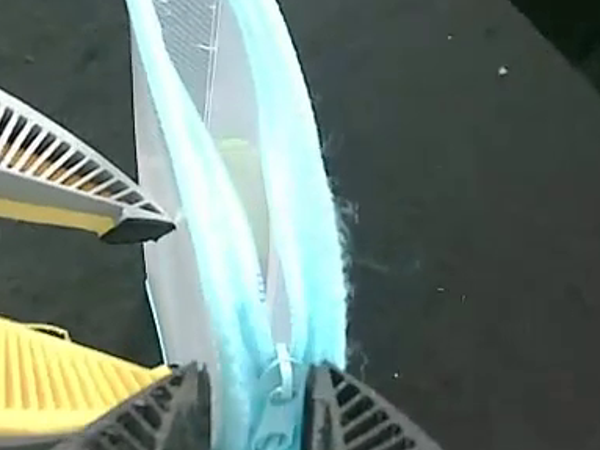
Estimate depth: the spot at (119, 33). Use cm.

40.6cm

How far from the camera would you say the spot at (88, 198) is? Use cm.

18.0cm

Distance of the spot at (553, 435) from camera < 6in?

no

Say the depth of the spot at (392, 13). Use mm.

472mm

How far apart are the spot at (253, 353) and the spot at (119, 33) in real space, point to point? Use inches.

12.5in

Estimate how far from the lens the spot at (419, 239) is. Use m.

0.397m

